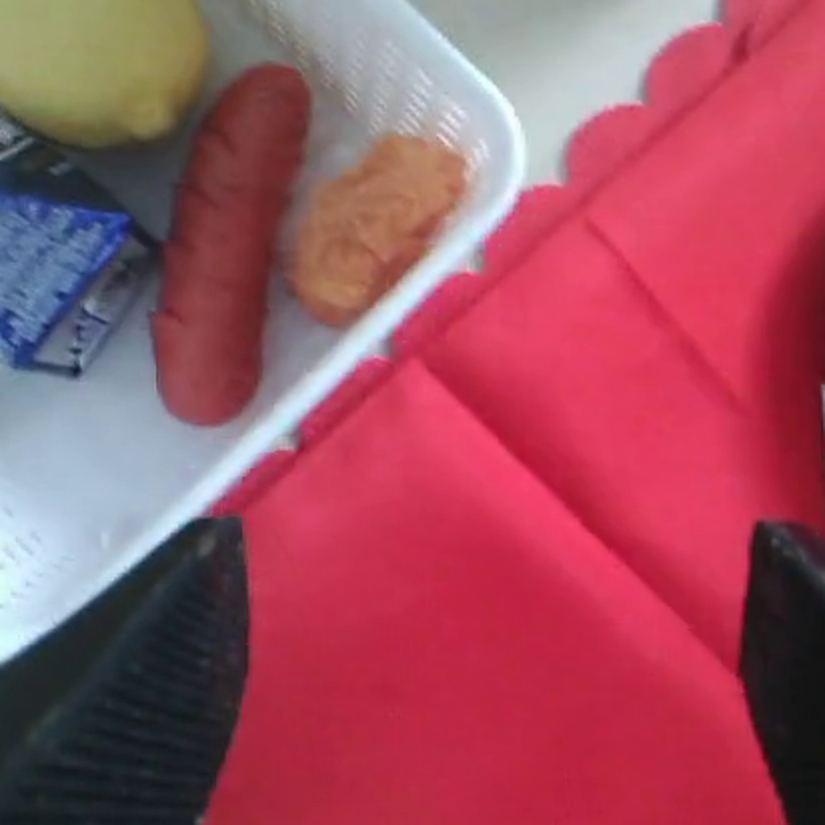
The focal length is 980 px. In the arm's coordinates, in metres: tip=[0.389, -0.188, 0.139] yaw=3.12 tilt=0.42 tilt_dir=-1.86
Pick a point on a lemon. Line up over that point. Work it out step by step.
Lemon: at (69, 13)
Spot straight below the gripper: (438, 470)
Gap right in the picture ≈ -0.085 m
Gap up in the picture ≈ 0.106 m
Picture right, in the arm's axes = (cos(yaw), sin(yaw)) = (cos(3.12), sin(3.12)) = (-1.000, 0.022)
Picture up, in the arm's axes = (-sin(yaw), cos(yaw)) = (-0.022, -1.000)
Move = gap right × picture right + gap up × picture up = -0.085 × (-1.000, 0.022) + 0.106 × (-0.022, -1.000) = (0.083, -0.108) m
New position = tip + move = (0.389, -0.188) + (0.083, -0.108) = (0.472, -0.296) m
Length of the move = √(0.083² + (-0.108)²) = 0.136 m
Lined up before the move (within 0.02 m)? 0.136 ≥ 0.02, so no
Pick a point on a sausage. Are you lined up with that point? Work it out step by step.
Sausage: at (229, 243)
Spot straight below the gripper: (438, 470)
Gap right in the picture ≈ -0.053 m
Gap up in the picture ≈ 0.058 m
Picture right, in the arm's axes = (cos(yaw), sin(yaw)) = (cos(3.12), sin(3.12)) = (-1.000, 0.022)
Picture up, in the arm's axes = (-sin(yaw), cos(yaw)) = (-0.022, -1.000)
Move = gap right × picture right + gap up × picture up = -0.053 × (-1.000, 0.022) + 0.058 × (-0.022, -1.000) = (0.052, -0.059) m
New position = tip + move = (0.389, -0.188) + (0.052, -0.059) = (0.441, -0.247) m
Length of the move = √(0.052² + (-0.059)²) = 0.079 m
Lined up (within 0.02 m)? 0.079 ≥ 0.02, so no
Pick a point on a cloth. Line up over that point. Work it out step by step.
Cloth: at (493, 541)
Spot straight below the gripper: (438, 470)
Gap right in the picture ≈ 0.015 m
Gap up in the picture ≈ -0.021 m
Picture right, in the arm's axes = (cos(yaw), sin(yaw)) = (cos(3.12), sin(3.12)) = (-1.000, 0.022)
Picture up, in the arm's axes = (-sin(yaw), cos(yaw)) = (-0.022, -1.000)
Move = gap right × picture right + gap up × picture up = 0.015 × (-1.000, 0.022) + (-0.021) × (-0.022, -1.000) = (-0.015, 0.021) m
New position = tip + move = (0.389, -0.188) + (-0.015, 0.021) = (0.374, -0.167) m
Length of the move = √((-0.015)² + 0.021²) = 0.026 m
Lined up before the move (within 0.02 m)? 0.026 ≥ 0.02, so no
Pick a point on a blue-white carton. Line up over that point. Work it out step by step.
Blue-white carton: at (9, 243)
Spot straight below the gripper: (438, 470)
Gap right in the picture ≈ -0.096 m
Gap up in the picture ≈ 0.054 m
Picture right, in the arm's axes = (cos(yaw), sin(yaw)) = (cos(3.12), sin(3.12)) = (-1.000, 0.022)
Picture up, in the arm's axes = (-sin(yaw), cos(yaw)) = (-0.022, -1.000)
Move = gap right × picture right + gap up × picture up = -0.096 × (-1.000, 0.022) + 0.054 × (-0.022, -1.000) = (0.095, -0.056) m
New position = tip + move = (0.389, -0.188) + (0.095, -0.056) = (0.484, -0.244) m
Length of the move = √(0.095² + (-0.056)²) = 0.110 m
Lined up before the move (within 0.02 m)? 0.110 ≥ 0.02, so no
